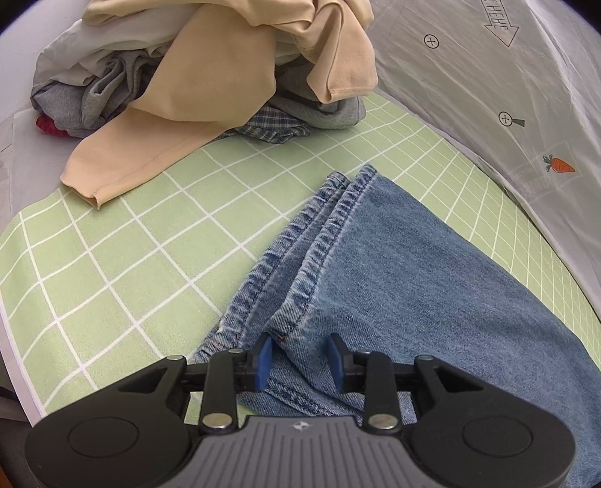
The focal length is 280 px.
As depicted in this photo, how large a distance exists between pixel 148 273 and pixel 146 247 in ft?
0.075

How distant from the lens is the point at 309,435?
0.056 meters

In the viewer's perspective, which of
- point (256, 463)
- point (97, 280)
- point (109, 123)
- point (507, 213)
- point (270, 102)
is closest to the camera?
point (256, 463)

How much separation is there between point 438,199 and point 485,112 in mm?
268

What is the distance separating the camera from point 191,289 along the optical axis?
7.17 inches

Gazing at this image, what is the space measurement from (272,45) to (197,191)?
0.148m

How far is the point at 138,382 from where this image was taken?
0.246 ft

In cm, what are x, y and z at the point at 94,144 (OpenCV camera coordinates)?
(-19.8, -12.3, 19.4)

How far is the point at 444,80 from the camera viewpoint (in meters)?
0.382

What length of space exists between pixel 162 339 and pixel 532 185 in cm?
63.5

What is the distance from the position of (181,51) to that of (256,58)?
6.5 centimetres

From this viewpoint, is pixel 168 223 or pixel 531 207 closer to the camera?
pixel 168 223

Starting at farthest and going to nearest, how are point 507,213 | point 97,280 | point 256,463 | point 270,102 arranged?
point 507,213, point 270,102, point 97,280, point 256,463

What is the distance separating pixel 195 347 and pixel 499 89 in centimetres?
58.5

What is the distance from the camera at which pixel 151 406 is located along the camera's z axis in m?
0.060

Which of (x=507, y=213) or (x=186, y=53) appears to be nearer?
(x=186, y=53)

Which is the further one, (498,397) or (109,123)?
(109,123)

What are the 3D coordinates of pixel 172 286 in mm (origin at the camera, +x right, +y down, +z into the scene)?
(-88, 9, 179)

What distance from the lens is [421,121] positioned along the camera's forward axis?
45.0 centimetres

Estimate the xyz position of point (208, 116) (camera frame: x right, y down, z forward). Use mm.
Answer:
(-88, -150, 228)

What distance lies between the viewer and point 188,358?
158 mm

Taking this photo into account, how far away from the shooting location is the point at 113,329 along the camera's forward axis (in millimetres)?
151

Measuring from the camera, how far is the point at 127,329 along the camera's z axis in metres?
0.155
